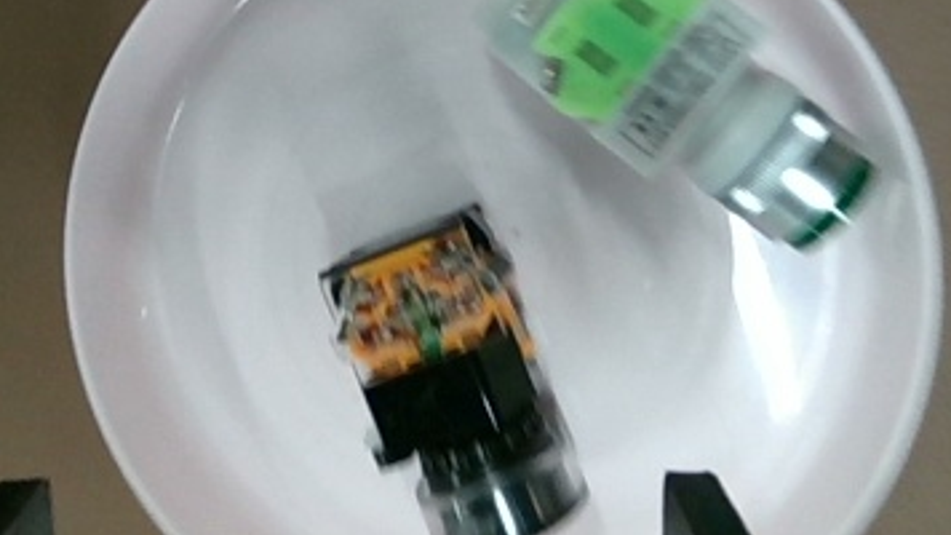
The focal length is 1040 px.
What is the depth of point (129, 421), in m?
0.24
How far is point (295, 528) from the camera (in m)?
0.24
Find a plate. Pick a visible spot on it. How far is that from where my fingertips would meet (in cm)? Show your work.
Where the fingertips would meet: at (358, 493), depth ≈ 16.4 cm
Plate: at (303, 97), depth ≈ 23.6 cm
Forward = object depth - fingertip depth = 23.6 - 16.4 = 7.2 cm
Right of the fingertips ≈ -1.7 cm
Down from the fingertips ≈ -6.4 cm
Total distance = sqrt(forward^2 + right^2 + down^2) = sqrt(7.2^2 + (-1.7)^2 + (-6.4)^2) = 9.8 cm
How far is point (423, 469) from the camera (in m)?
0.21
